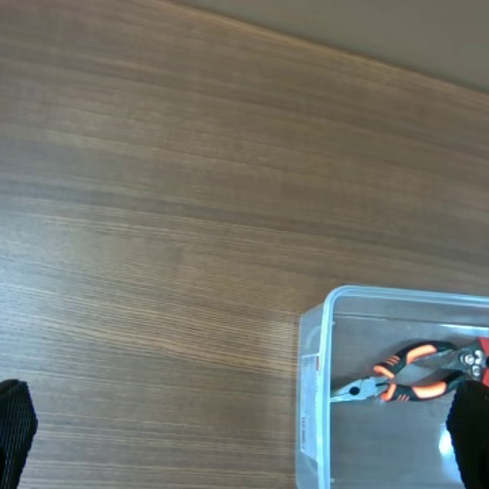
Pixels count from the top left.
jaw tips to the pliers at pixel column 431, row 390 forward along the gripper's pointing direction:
25 cm
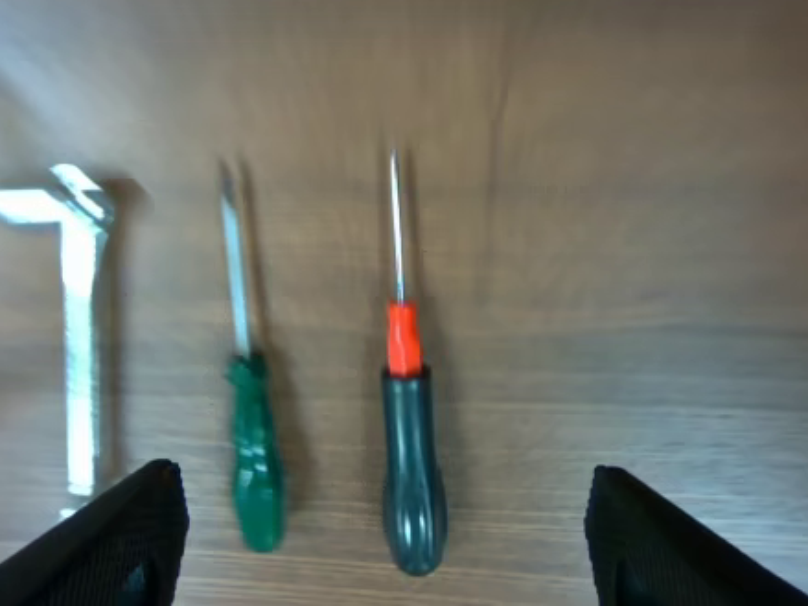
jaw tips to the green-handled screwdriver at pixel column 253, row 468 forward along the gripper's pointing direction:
9 cm
